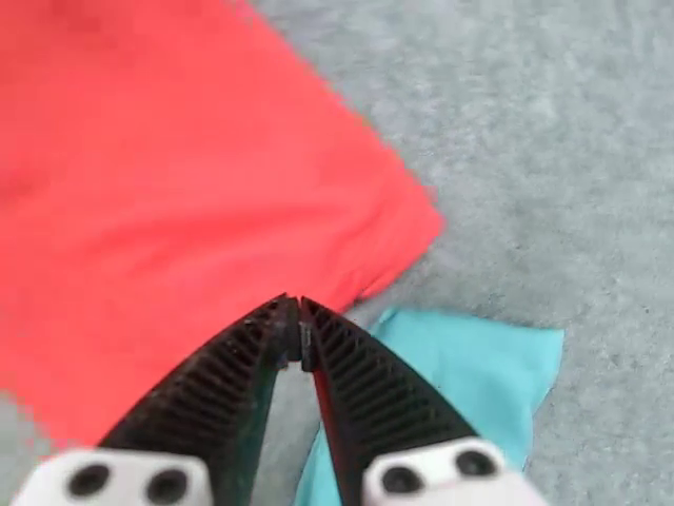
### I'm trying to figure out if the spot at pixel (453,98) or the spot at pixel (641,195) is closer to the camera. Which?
Of the spot at pixel (453,98) and the spot at pixel (641,195), the one in front from the camera's view is the spot at pixel (453,98).

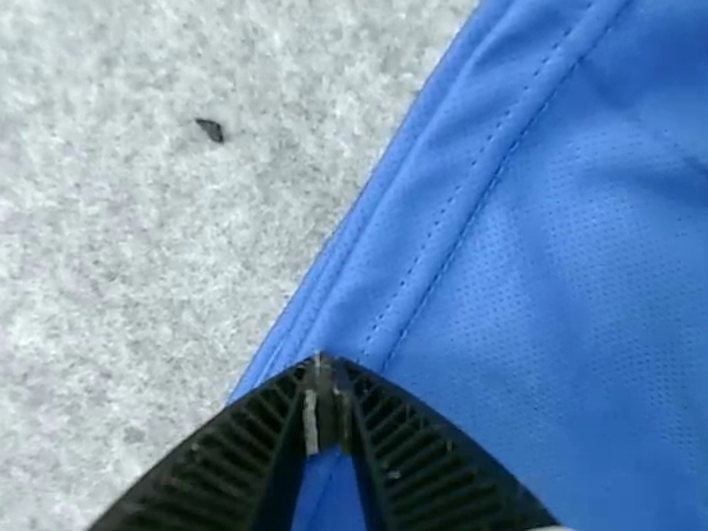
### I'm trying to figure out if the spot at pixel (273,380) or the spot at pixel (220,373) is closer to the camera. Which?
Of the spot at pixel (273,380) and the spot at pixel (220,373), the one in front from the camera's view is the spot at pixel (273,380).

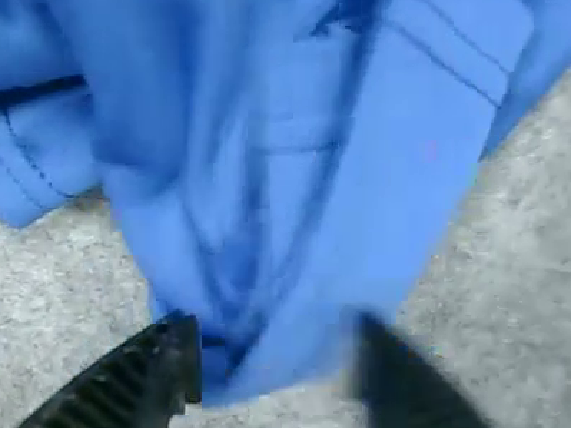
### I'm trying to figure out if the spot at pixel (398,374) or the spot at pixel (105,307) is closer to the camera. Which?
Of the spot at pixel (398,374) and the spot at pixel (105,307), the one in front from the camera's view is the spot at pixel (398,374).

